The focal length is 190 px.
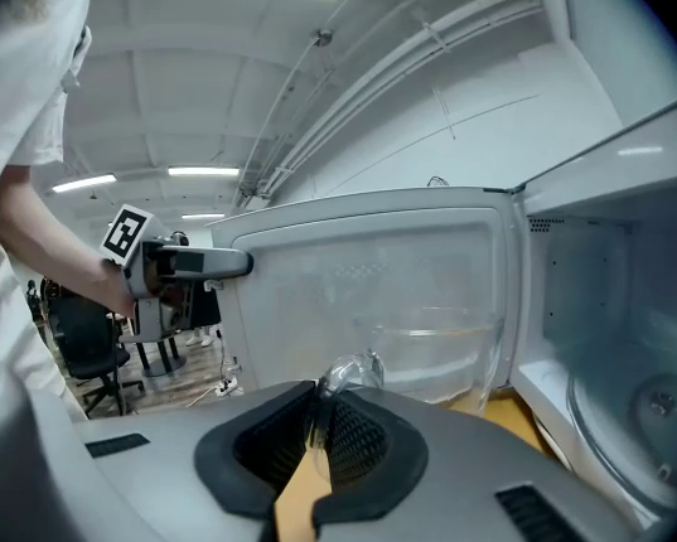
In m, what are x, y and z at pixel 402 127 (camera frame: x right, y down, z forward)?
(0.751, -1.614, 1.863)

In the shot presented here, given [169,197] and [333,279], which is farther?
[169,197]

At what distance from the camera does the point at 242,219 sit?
0.584 ft

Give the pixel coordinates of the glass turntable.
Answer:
(661,407)

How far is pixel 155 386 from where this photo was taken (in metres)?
1.03

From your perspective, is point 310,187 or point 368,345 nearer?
point 368,345

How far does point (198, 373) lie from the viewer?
1324mm

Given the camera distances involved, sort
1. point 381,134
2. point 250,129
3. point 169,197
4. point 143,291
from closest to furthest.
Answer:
point 143,291 → point 381,134 → point 250,129 → point 169,197

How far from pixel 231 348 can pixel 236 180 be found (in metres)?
4.53

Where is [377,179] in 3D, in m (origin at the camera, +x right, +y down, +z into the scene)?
(0.495, -1.132, 2.256)

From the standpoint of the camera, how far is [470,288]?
183mm

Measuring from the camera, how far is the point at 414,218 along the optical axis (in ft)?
0.57

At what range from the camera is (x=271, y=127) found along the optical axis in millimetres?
2602

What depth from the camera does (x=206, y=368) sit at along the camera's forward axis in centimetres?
142.1

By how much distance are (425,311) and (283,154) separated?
401.4cm

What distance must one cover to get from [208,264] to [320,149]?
3.66m

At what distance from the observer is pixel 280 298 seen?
0.619 feet

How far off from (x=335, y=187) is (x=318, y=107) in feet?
4.06
